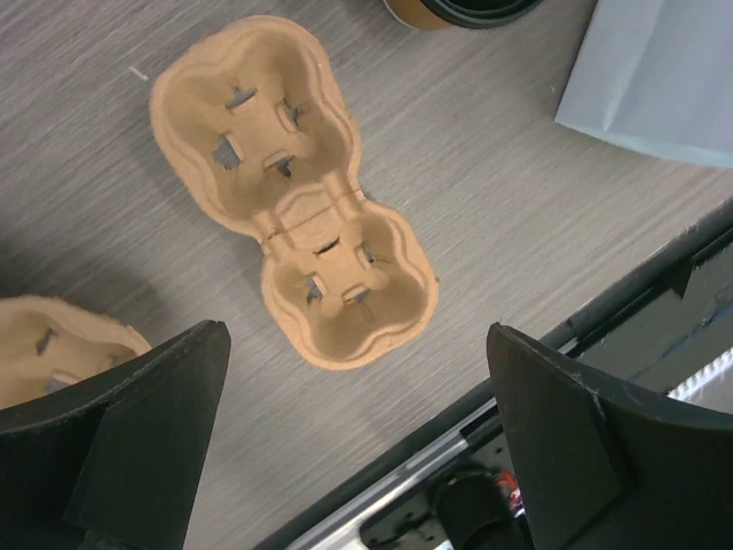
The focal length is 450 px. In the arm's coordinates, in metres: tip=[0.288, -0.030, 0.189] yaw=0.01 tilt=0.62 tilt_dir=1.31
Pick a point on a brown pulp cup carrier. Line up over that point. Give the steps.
Brown pulp cup carrier: at (255, 128)
Going straight down, the gripper lands at: (317, 246)
Offset right in the image ≈ -0.034 m
Offset up in the image ≈ 0.070 m
Image right, in the arm's axes = (cos(yaw), sin(yaw)) = (cos(0.01), sin(0.01)) = (1.000, 0.010)
Image up, in the arm's axes = (-sin(yaw), cos(yaw)) = (-0.010, 1.000)
Move = offset right · image right + offset up · image up = -0.034 · (1.000, 0.010) + 0.070 · (-0.010, 1.000) = (-0.035, 0.070) m
New position = tip + move = (0.288, -0.030) + (-0.035, 0.070) = (0.253, 0.040) m
Distance to move = √((-0.035)² + 0.070²) = 0.078 m
Lined up before the move (within 0.02 m)? 0.078 ≥ 0.02, so no
